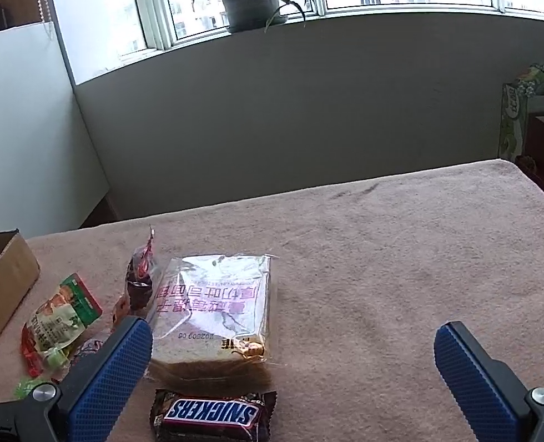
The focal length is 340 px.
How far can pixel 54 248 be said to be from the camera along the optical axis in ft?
1.369

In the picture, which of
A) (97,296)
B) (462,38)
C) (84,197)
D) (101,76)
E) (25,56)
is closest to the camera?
(97,296)

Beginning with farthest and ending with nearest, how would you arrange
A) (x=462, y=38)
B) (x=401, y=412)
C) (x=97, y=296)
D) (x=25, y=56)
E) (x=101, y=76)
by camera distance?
(x=101, y=76), (x=462, y=38), (x=25, y=56), (x=97, y=296), (x=401, y=412)

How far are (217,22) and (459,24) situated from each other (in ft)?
3.506

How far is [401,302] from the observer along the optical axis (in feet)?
0.771

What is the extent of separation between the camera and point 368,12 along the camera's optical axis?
2.109 ft

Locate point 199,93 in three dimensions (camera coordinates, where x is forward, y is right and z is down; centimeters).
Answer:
(76.2, -17.5, -30.4)

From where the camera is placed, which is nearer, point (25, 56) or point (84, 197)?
point (25, 56)

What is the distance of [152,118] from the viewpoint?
2.619ft

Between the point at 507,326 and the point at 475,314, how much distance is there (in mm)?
27

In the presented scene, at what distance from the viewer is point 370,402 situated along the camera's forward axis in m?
0.175

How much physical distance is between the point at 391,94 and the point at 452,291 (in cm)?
63.8

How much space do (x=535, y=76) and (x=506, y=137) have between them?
0.637 feet

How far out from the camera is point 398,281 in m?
0.253

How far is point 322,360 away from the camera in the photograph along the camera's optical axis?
211mm

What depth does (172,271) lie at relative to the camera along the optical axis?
0.863 ft

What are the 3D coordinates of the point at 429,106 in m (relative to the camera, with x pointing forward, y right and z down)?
(0.746, 0.386, -0.284)

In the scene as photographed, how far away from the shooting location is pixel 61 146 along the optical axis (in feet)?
2.328

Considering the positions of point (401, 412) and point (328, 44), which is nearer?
point (401, 412)

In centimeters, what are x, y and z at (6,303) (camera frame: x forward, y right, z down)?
(30.1, -31.1, 9.4)

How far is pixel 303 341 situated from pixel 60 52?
905 millimetres

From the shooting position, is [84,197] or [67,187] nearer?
[67,187]

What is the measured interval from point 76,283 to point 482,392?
339 mm
